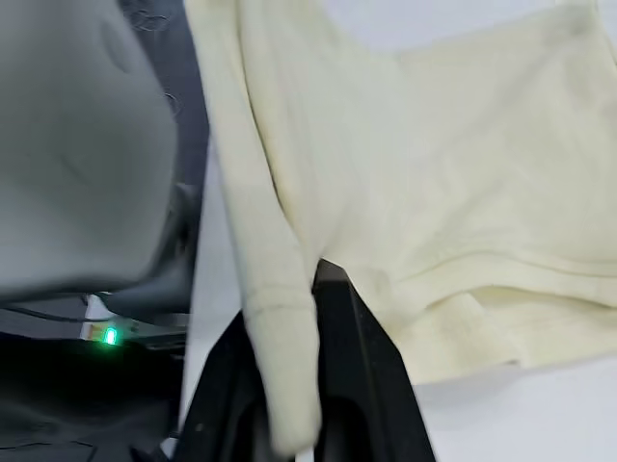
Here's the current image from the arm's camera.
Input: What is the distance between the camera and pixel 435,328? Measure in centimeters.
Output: roughly 12.6 centimeters
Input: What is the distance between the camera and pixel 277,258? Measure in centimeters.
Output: roughly 6.6 centimeters
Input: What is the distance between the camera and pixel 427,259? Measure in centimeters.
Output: roughly 13.5 centimeters
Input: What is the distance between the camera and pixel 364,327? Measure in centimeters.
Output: roughly 6.3 centimeters
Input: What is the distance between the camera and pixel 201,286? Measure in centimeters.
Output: roughly 20.0 centimeters
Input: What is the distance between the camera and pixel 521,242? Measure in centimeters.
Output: roughly 14.4 centimeters
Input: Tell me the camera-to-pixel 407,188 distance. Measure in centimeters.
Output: roughly 15.4 centimeters
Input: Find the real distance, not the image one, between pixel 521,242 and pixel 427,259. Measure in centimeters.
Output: roughly 5.1 centimeters
